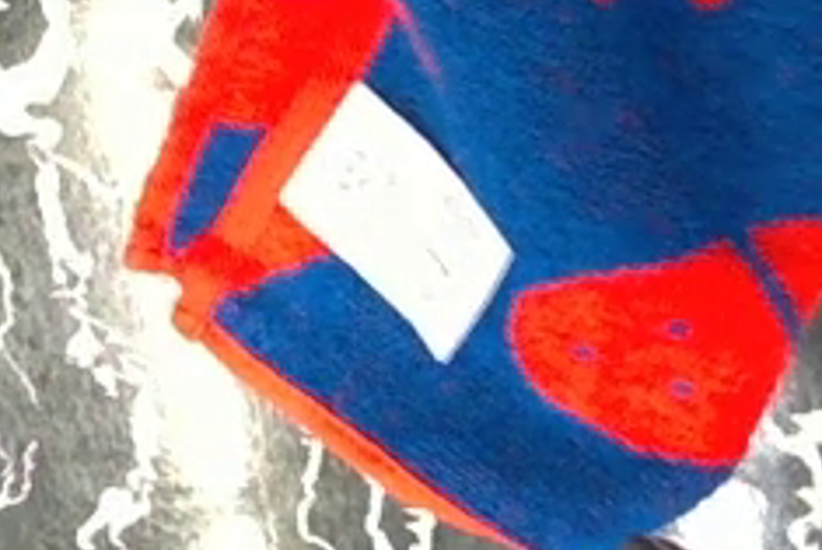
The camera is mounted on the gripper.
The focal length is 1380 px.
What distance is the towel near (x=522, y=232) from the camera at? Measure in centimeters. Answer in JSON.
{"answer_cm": 25.5}
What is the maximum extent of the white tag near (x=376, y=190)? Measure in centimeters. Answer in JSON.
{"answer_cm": 4.8}
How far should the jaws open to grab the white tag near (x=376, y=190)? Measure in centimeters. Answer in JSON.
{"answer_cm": 2.8}
